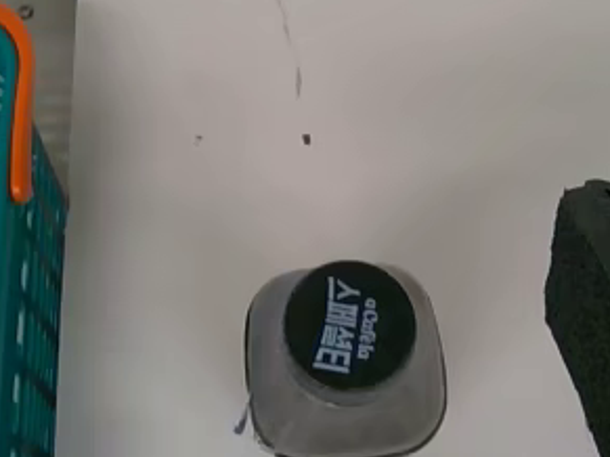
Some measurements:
### How long would a straight line from the point at <118, 453> to the bottle seen at <344, 365> be? Give it in millimetres. Answer in a sentence.
The distance is about 195 mm.

### How long would a straight line from the point at <112, 187> to the point at <281, 372> be? Give it in millimetres. Answer in a sentence.
The distance is about 220 mm.

### How long would a straight line from the point at <273, 382> to the point at <284, 388> be? Give it in millimetres. Answer in a sentence.
The distance is about 6 mm.

### How long would a straight line from the point at <474, 172> to the point at <260, 63> be? Give it in millimetres. Answer in a sentence.
The distance is about 130 mm.

### The point at <260, 63> and the point at <118, 453>: which one is nearer to the camera? Tell me briefly.
The point at <118, 453>, it seems.

### Does the point at <474, 172> lie farther from the camera than the bottle seen at <344, 365>?
Yes

### How far does the camera sit from the point at <112, 187>? Give it in millimetres. Tell me briefly.
Close to 422 mm.

